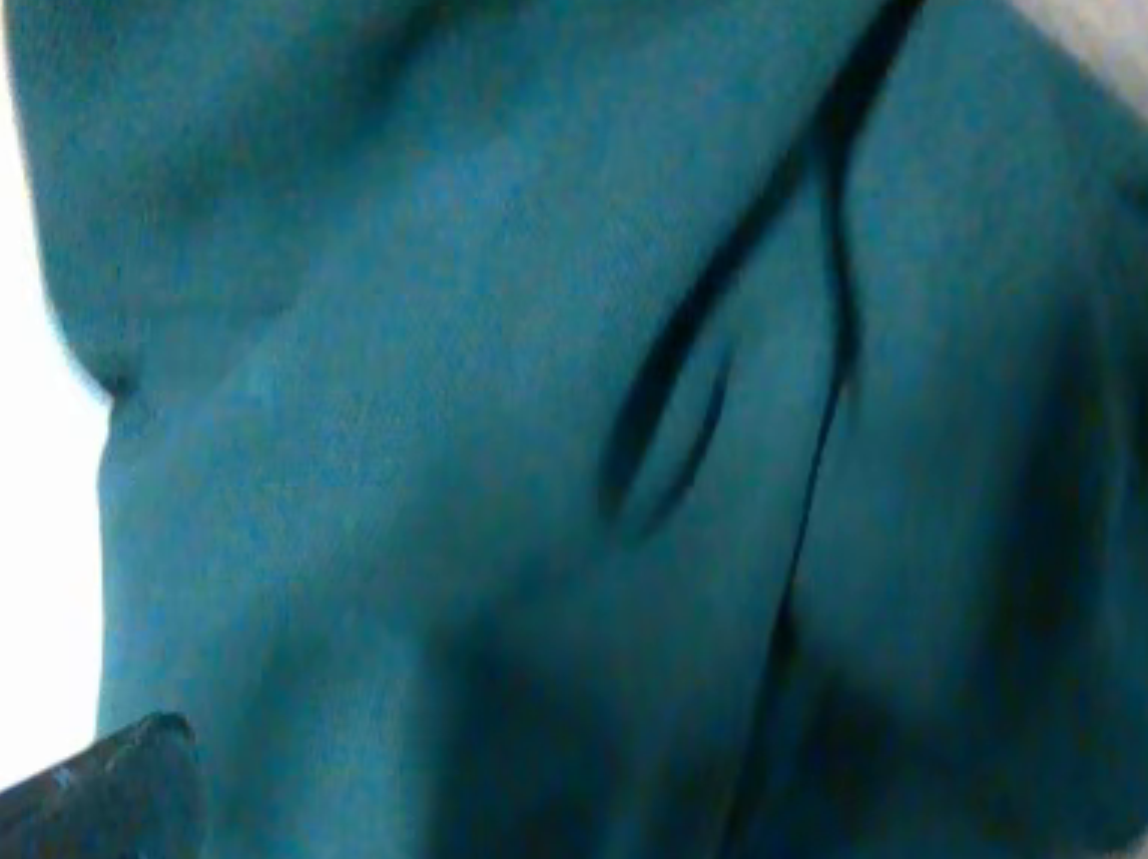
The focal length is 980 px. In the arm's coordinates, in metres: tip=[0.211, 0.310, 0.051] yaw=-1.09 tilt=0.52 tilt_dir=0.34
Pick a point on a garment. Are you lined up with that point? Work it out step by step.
Garment: at (710, 596)
Spot straight below the gripper: (660, 718)
Error right in the image ≈ 0.007 m
Error up in the image ≈ 0.017 m
Image right, in the arm's axes = (cos(yaw), sin(yaw)) = (cos(-1.09), sin(-1.09)) = (0.462, -0.887)
Image up, in the arm's axes = (-sin(yaw), cos(yaw)) = (0.887, 0.462)
Move = error right × image right + error up × image up = 0.007 × (0.462, -0.887) + 0.017 × (0.887, 0.462) = (0.018, 0.002) m
New position = tip + move = (0.211, 0.310) + (0.018, 0.002) = (0.229, 0.312) m
Length of the move = √(0.018² + 0.002²) = 0.018 m
Lined up (within 0.02 m)? 0.018 < 0.02, so yes
